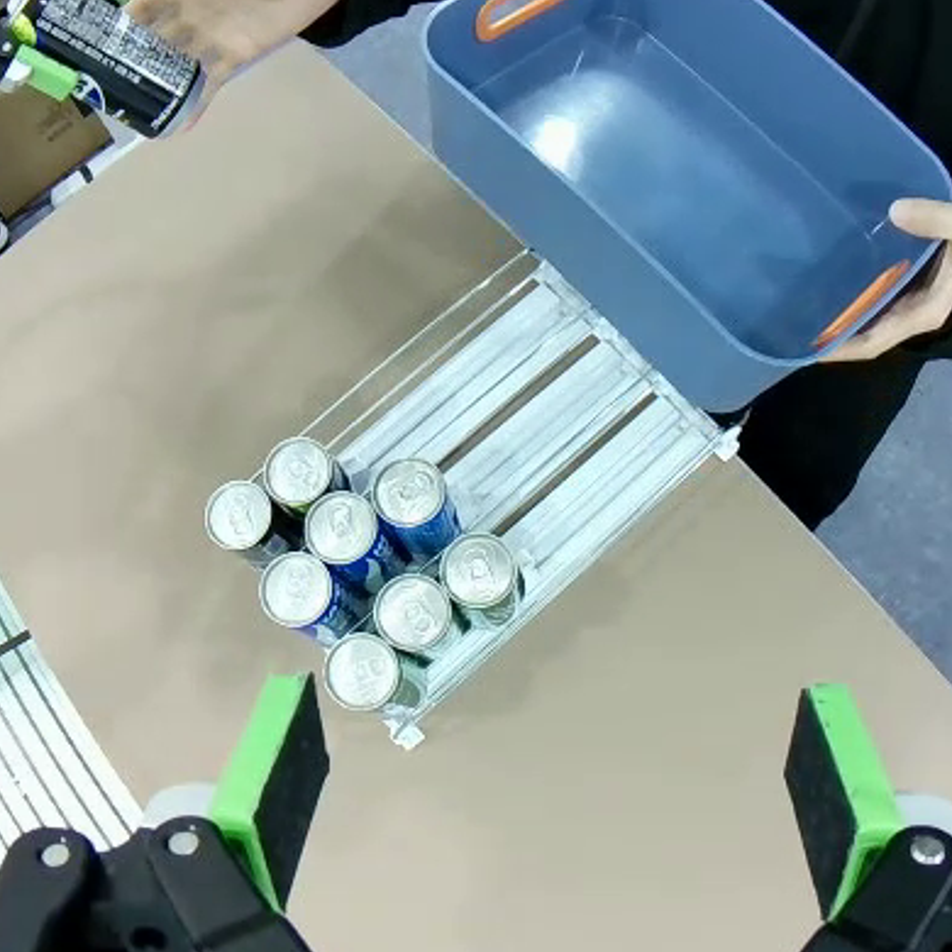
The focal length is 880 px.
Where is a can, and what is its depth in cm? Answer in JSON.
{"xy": [411, 496], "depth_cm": 60.2}
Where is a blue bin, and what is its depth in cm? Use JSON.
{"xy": [655, 130], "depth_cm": 55.3}
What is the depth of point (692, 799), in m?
0.667
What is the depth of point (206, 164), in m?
0.862
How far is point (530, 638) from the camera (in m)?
0.710
